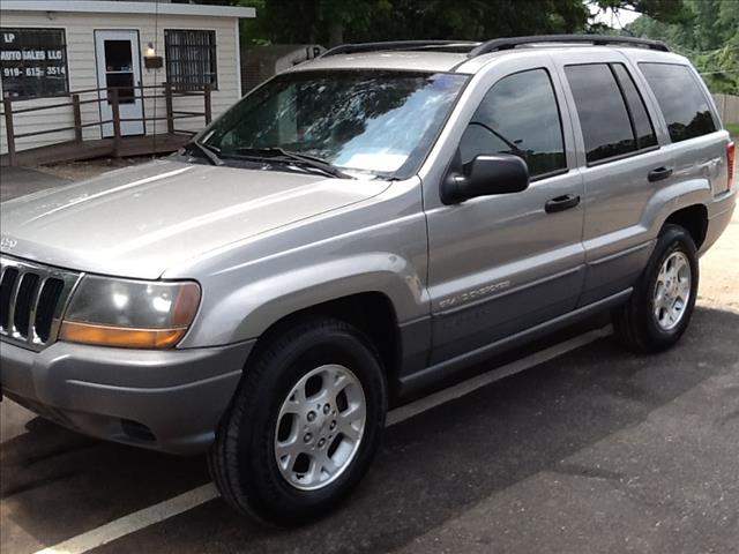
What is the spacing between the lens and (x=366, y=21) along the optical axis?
21500 mm

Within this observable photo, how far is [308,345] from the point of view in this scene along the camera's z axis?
341 cm

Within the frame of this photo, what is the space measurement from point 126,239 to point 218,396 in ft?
2.20

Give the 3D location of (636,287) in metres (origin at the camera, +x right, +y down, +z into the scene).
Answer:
(1.56, 0.06, 5.34)

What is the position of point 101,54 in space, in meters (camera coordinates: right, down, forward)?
(-5.34, -4.42, 18.17)

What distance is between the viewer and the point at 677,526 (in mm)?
3557

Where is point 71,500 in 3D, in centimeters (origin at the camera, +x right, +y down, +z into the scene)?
(-124, 93, 380)

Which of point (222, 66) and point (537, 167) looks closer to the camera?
point (537, 167)

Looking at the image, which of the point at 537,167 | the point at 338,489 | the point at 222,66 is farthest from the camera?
the point at 222,66

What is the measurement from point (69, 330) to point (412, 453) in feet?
5.78

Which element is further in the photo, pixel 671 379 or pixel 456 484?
pixel 671 379

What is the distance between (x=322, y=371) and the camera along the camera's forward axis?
3.53m

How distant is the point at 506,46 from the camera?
15.4 feet

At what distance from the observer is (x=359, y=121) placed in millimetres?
4230

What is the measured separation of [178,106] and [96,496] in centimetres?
1649

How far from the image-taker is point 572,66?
4.87 m

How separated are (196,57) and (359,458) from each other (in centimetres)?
1727

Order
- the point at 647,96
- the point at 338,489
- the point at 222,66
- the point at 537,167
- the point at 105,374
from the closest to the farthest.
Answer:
1. the point at 105,374
2. the point at 338,489
3. the point at 537,167
4. the point at 647,96
5. the point at 222,66

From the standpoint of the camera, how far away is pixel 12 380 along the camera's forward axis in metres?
3.29

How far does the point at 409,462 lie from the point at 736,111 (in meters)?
35.8

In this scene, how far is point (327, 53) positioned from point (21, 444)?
8.83 ft

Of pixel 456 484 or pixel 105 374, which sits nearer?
pixel 105 374

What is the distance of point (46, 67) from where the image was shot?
17.5 metres
